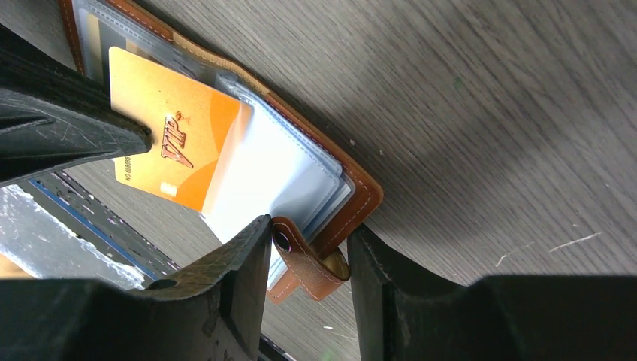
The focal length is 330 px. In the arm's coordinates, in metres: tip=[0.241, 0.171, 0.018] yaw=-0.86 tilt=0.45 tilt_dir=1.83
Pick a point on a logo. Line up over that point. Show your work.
Logo: at (173, 142)
Going straight down, the gripper lands at: (308, 223)
Gap right in the picture ~ -0.063 m
Gap up in the picture ~ 0.031 m
Picture right, in the arm's axes = (cos(yaw), sin(yaw)) = (cos(-0.86), sin(-0.86)) = (0.652, -0.758)
Picture up, in the arm's axes = (-sin(yaw), cos(yaw)) = (0.758, 0.652)
Move = gap right * picture right + gap up * picture up = -0.063 * (0.652, -0.758) + 0.031 * (0.758, 0.652) = (-0.018, 0.068) m
Goal = tip + move = (0.241, 0.171) + (-0.018, 0.068) = (0.223, 0.239) m
Distance to move = sqrt((-0.018)**2 + 0.068**2) = 0.070 m
Lined up before the move (within 0.02 m)? 0.070 >= 0.02, so no
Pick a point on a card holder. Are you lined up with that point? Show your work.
Card holder: at (317, 272)
Going straight down, the gripper lands at: (308, 223)
Gap right in the picture ~ 0.014 m
Gap up in the picture ~ -0.002 m
Picture right, in the arm's axes = (cos(yaw), sin(yaw)) = (cos(-0.86), sin(-0.86)) = (0.652, -0.758)
Picture up, in the arm's axes = (-sin(yaw), cos(yaw)) = (0.758, 0.652)
Move = gap right * picture right + gap up * picture up = 0.014 * (0.652, -0.758) + (-0.002) * (0.758, 0.652) = (0.008, -0.012) m
Goal = tip + move = (0.241, 0.171) + (0.008, -0.012) = (0.249, 0.159) m
Distance to move = sqrt(0.008**2 + (-0.012)**2) = 0.014 m
Lined up (within 0.02 m)? 0.014 < 0.02, so yes
